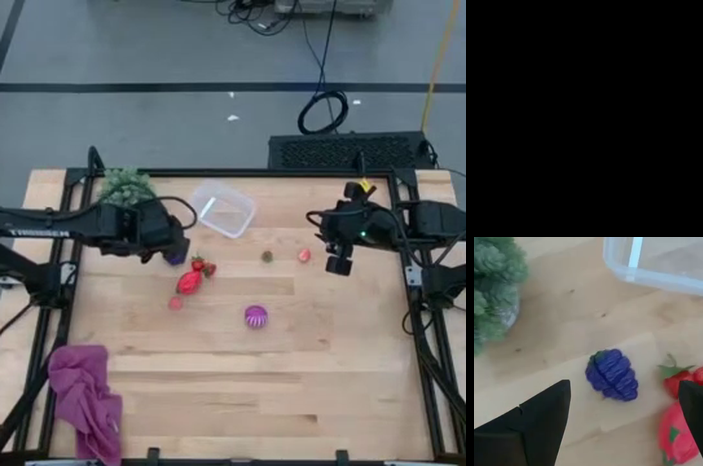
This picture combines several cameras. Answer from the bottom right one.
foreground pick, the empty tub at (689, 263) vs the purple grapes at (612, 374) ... The purple grapes
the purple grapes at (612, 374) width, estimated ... 46 millimeters
